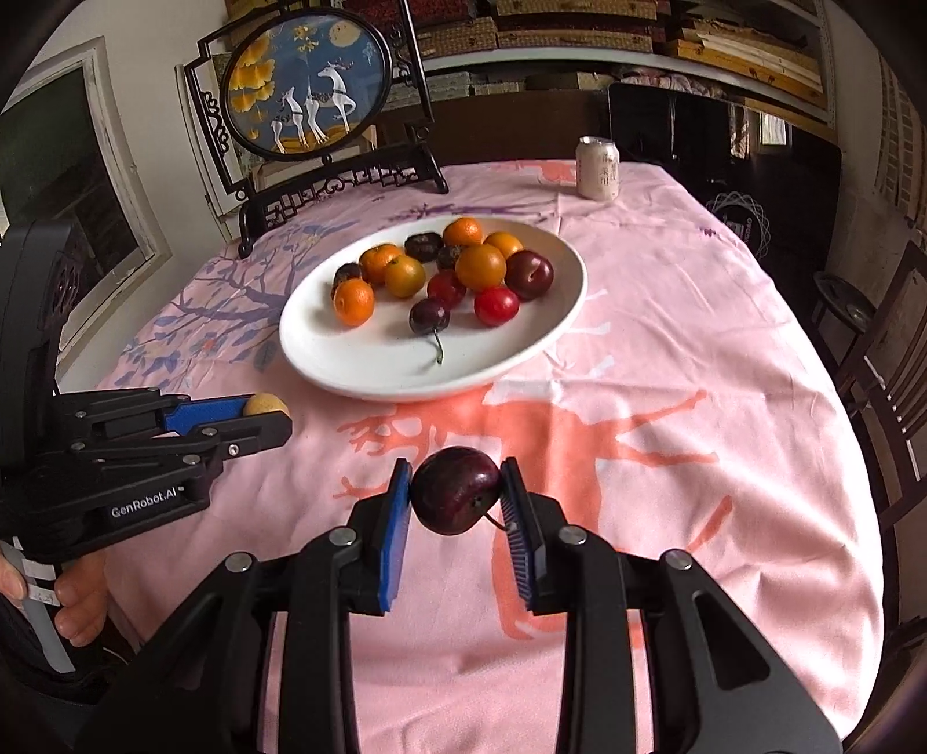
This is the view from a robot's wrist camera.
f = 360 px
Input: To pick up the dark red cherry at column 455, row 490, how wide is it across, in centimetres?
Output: About 3.2 centimetres, judging by the image.
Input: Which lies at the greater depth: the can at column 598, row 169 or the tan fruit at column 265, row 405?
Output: the can
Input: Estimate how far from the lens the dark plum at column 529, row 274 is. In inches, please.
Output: It's roughly 10.3 inches from the lens.
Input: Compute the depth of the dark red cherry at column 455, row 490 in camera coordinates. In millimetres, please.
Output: I'd estimate 110 millimetres.
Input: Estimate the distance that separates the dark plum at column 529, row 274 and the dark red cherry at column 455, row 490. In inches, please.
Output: That's roughly 7.8 inches.
